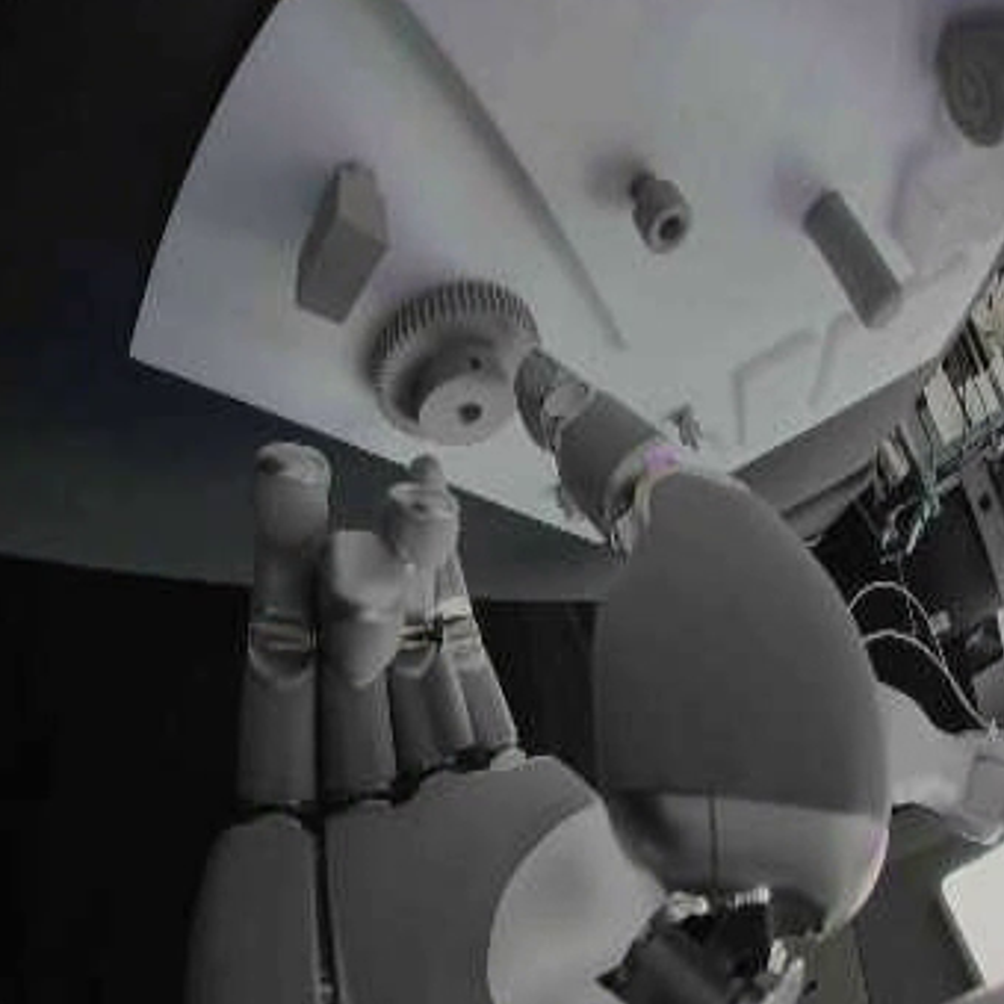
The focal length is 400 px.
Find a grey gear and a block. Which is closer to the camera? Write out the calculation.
Grey gear: at (441, 355), depth ≈ 11.5 cm
Block: at (335, 237), depth ≈ 6.4 cm
Compare the depths: 6.4 < 11.5
Closer to the camera: block
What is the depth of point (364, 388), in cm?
13.3
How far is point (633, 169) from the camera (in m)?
0.085
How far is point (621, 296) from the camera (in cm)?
12.6
